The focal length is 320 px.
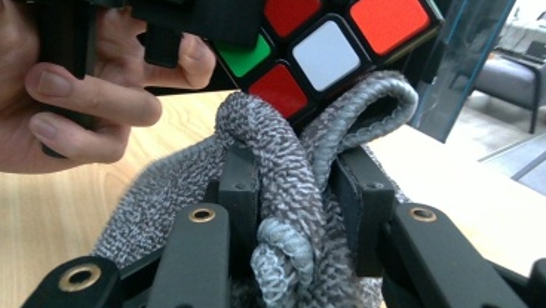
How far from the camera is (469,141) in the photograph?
2.15 meters

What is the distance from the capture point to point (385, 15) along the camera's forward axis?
0.10 metres

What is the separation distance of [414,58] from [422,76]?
80 millimetres

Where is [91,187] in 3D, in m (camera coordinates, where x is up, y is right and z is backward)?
(-0.030, -0.165, -0.289)

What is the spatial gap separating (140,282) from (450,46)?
173.7 cm

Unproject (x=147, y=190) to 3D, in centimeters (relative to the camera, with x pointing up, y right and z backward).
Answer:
(-1.1, -3.8, -9.8)

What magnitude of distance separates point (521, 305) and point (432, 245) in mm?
16

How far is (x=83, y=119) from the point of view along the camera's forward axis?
0.517 ft

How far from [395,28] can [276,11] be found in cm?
3.7

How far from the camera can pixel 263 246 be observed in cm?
7.2

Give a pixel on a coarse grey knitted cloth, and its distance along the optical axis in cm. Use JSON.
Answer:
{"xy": [290, 190], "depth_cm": 7.7}

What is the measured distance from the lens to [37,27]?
13.1 centimetres

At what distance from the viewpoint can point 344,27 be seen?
3.93 inches

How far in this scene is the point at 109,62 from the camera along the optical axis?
6.66 inches

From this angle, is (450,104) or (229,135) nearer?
(229,135)

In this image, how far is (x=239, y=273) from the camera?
0.247 ft

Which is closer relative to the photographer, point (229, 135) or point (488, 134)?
point (229, 135)

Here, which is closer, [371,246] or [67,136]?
[371,246]
